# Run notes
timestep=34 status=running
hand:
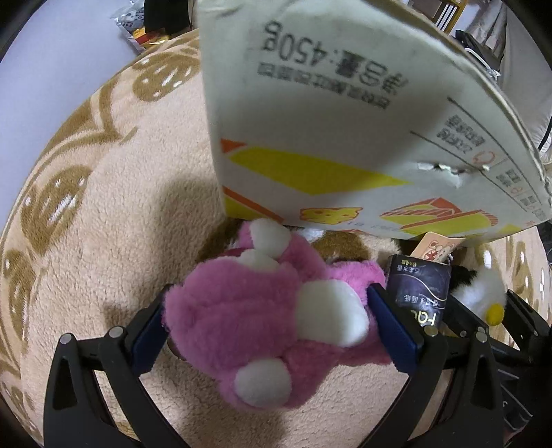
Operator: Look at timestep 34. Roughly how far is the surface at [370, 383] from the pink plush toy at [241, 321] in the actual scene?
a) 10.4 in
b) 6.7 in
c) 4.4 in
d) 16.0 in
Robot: c
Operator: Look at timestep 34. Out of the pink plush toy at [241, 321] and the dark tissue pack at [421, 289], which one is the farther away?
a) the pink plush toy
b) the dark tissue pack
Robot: b
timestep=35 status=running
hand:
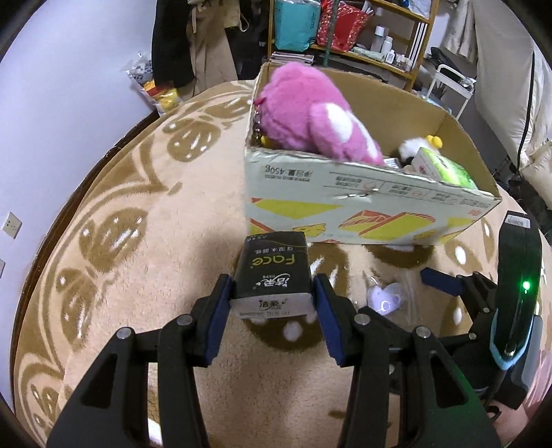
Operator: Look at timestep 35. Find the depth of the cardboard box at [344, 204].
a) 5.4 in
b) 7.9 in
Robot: a
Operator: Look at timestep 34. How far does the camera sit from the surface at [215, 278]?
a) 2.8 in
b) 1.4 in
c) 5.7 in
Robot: a
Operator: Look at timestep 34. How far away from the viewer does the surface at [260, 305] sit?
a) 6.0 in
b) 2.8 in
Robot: b
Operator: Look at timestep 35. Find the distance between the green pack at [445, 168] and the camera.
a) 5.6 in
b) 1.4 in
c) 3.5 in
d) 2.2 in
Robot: a
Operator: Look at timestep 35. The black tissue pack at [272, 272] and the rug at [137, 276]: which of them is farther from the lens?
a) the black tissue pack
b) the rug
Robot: b
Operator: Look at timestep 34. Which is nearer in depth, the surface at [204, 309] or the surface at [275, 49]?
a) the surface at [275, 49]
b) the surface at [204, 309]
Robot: a
